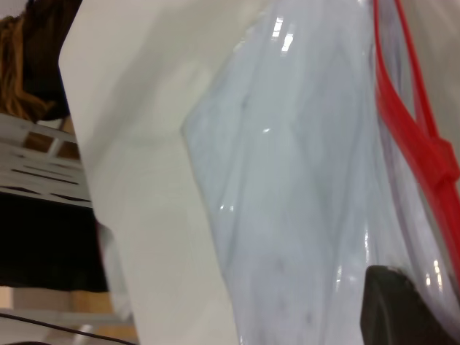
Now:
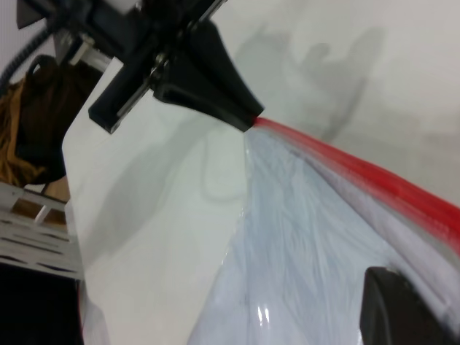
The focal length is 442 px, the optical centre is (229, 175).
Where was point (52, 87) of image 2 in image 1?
[52, 15]
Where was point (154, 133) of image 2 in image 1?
[149, 27]
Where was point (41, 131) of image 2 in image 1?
[47, 63]
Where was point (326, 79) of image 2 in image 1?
out of view
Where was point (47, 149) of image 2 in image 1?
[54, 82]
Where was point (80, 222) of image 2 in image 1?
[80, 138]
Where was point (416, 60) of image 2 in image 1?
out of view
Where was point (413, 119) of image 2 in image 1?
out of view
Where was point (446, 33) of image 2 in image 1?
out of view
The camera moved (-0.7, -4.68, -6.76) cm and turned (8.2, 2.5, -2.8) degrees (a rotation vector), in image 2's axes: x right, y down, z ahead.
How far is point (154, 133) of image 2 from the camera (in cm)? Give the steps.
In image 1: (149, 27)
Lens distortion: small
With the camera's turn undone = (149, 27) rotated by (-8.2, -2.5, 2.8) degrees = (138, 90)
Parallax in y = 90 - 133 = -43 px
Pixels from centre = 90 - 175 = -85 px
Depth = (focal length * move down - pixels from centre * move ahead) / parallax = (442 * (-4.68) - (-85) * (-6.76)) / (-43) = (-2068.56 - 574.6) / (-43) = -2643.16 / (-43) = 61.5 cm
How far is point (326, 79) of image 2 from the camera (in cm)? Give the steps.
In image 1: out of view, so can't triangulate
Estimated depth ~ 40.1 cm
